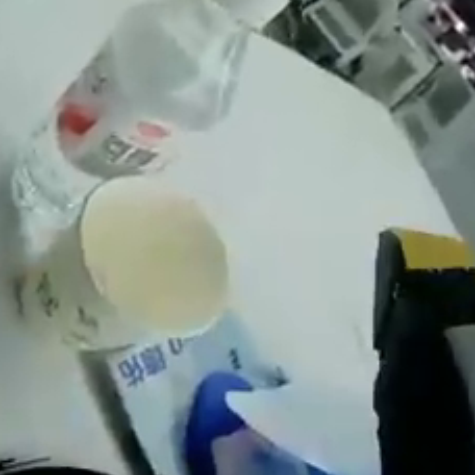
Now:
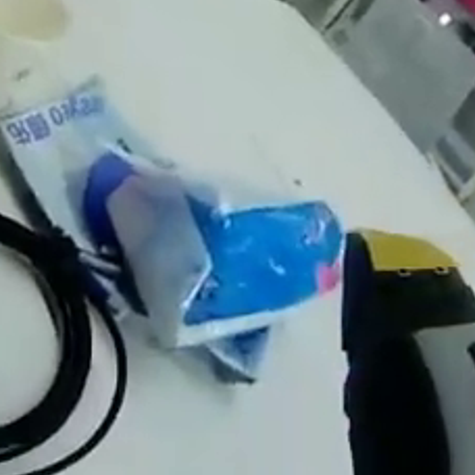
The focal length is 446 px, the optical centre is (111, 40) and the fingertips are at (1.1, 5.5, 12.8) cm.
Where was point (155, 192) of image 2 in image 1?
[273, 455]
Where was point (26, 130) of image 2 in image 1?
[139, 366]
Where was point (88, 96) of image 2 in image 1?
[214, 324]
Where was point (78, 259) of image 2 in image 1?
out of view
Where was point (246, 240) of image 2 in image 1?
out of view
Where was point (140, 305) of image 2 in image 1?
out of view
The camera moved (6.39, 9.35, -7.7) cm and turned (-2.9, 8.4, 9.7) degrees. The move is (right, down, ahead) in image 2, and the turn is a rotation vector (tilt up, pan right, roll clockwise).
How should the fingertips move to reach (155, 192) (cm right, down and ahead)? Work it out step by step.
Same point in image 1: (273, 455)
Lens distortion: too large to triangulate
Depth by eye ~ 22.4 cm
Right of the camera ~ 2.3 cm
Down from the camera ~ 8.0 cm
From the fingertips = (right, down, depth) - fingertips = (2.3, 8.0, 22.4) - (1.1, 5.5, 12.8) = (1.2, 2.5, 9.6) cm
Between the fingers? no
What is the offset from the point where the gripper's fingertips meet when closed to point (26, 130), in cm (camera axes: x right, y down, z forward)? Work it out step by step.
Same point in image 1: (139, 366)
Lens distortion: too large to triangulate
Depth by eye ~ 25.9 cm
Right of the camera ~ -5.1 cm
Down from the camera ~ 5.3 cm
From the fingertips = (right, down, depth) - fingertips = (-5.1, 5.3, 25.9) - (1.1, 5.5, 12.8) = (-6.2, -0.2, 13.1) cm
Between the fingers? no
